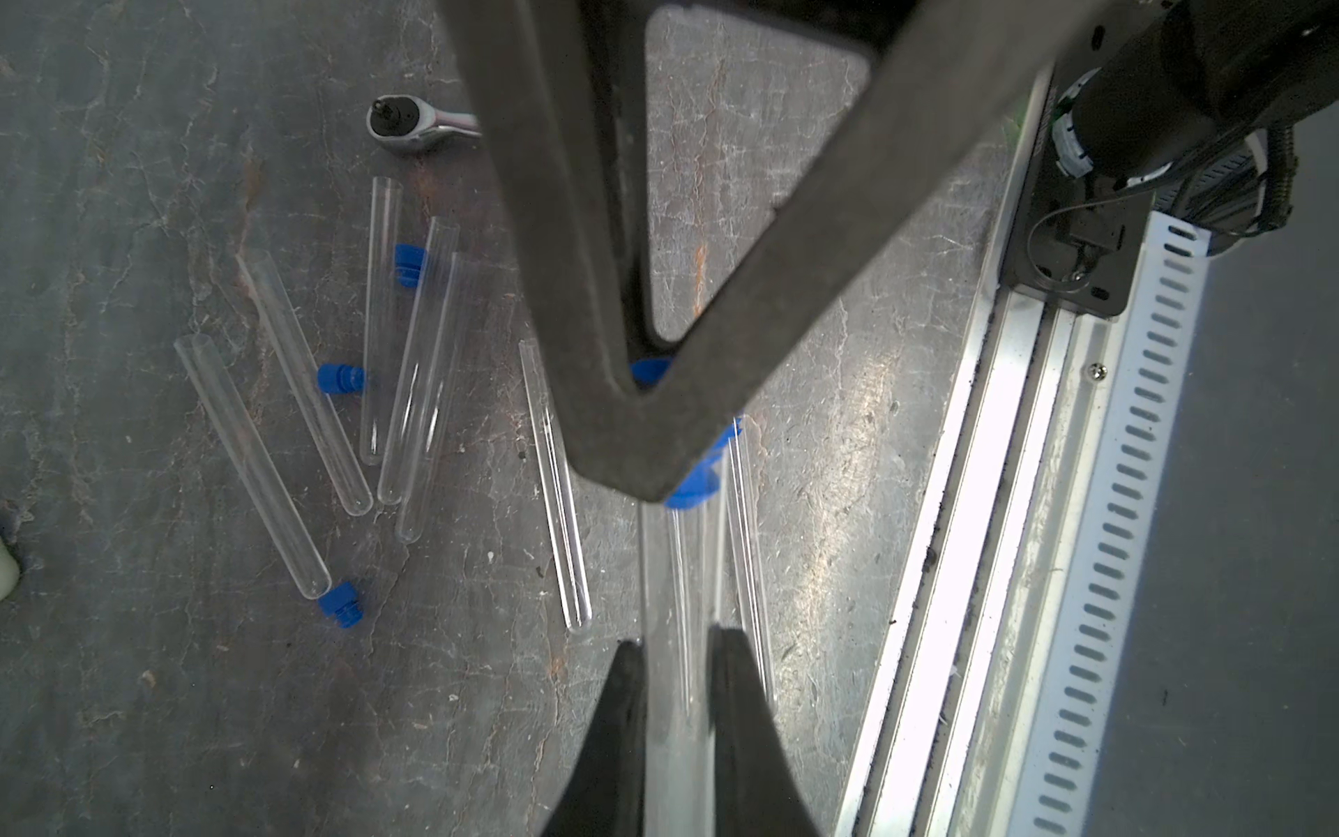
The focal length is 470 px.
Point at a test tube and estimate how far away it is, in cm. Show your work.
Pixel: (225, 408)
Opposite edges: (188, 336), (320, 596)
Apparent span = sqrt((320 - 188)^2 + (596 - 336)^2) = 292 px
Real span ≈ 15.5 cm
Distance from the camera = focal length * real span / apparent span = 470 * 15.5 / 292 = 24.9 cm
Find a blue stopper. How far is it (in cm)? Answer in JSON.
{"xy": [341, 605], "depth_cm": 24.0}
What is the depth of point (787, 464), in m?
0.263
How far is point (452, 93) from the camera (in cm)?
27.9
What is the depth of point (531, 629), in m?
0.252
